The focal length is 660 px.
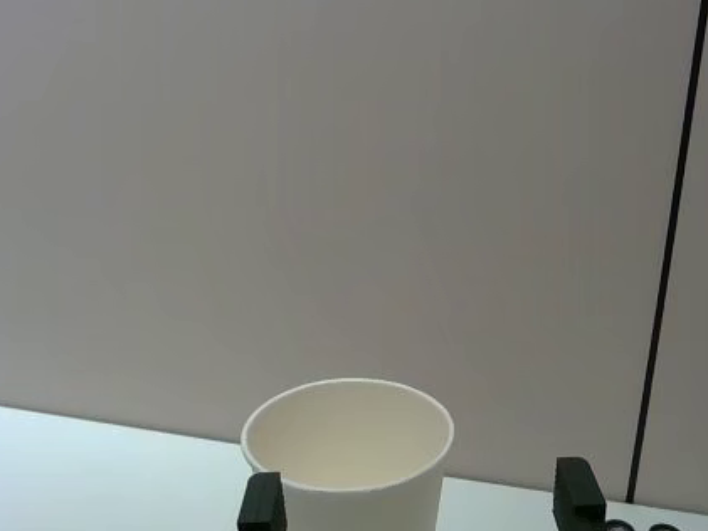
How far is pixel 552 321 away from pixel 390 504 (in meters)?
0.17

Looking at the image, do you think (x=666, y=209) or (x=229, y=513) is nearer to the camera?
(x=666, y=209)

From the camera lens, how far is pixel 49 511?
418 millimetres

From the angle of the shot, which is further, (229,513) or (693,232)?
(229,513)

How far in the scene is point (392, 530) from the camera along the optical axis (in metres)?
0.26

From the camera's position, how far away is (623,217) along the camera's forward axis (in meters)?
0.34

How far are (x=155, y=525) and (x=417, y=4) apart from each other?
0.33 m

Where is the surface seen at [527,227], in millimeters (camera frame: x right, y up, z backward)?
(95, 21, -358)

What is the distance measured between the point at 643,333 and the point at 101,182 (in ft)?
1.12

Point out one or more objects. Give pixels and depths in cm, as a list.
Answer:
- cup [354,499]: 24.5 cm

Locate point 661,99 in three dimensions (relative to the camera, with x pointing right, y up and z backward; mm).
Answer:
(151, 81, -315)

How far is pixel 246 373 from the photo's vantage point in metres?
0.45

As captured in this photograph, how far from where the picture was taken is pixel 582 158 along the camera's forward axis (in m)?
0.34

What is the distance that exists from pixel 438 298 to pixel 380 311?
0.123ft

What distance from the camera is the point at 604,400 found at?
37.8 cm

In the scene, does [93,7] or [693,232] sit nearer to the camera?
[693,232]

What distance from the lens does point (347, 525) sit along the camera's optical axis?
25.0 cm

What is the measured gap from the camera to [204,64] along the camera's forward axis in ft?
1.26
